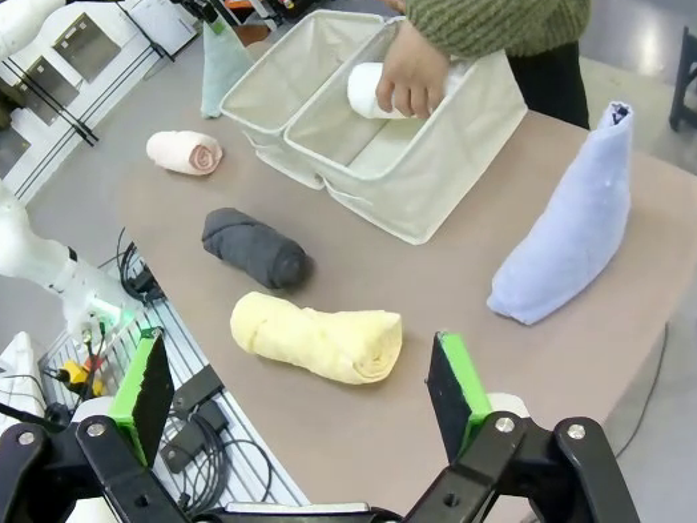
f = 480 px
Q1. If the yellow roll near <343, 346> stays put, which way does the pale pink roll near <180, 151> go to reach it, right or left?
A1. right

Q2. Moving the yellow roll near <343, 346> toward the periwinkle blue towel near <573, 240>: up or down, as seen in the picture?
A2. up

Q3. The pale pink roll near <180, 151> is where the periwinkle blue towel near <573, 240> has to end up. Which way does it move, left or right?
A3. left

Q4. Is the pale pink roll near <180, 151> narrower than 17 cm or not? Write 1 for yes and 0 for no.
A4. 1

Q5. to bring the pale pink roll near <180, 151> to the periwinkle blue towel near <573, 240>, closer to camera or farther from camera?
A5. closer

